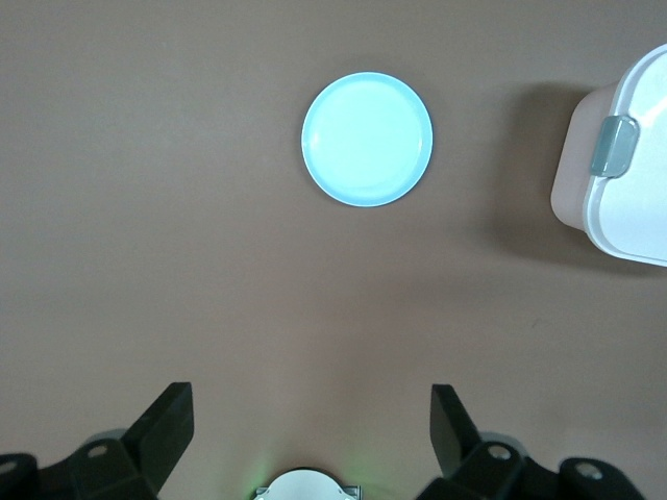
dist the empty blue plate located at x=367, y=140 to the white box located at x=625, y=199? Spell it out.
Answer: Thirty-three centimetres.
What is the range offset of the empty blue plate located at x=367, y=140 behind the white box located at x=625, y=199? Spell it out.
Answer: Fourteen centimetres.
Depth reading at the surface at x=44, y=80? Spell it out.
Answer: Fifty-eight centimetres.
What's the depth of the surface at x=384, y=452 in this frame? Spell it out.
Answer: Seventy centimetres.
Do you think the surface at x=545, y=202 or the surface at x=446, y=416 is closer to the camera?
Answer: The surface at x=446, y=416.
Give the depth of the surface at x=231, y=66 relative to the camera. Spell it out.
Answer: Fifty-seven centimetres.
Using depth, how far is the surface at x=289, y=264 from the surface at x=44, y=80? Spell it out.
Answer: Forty-four centimetres.
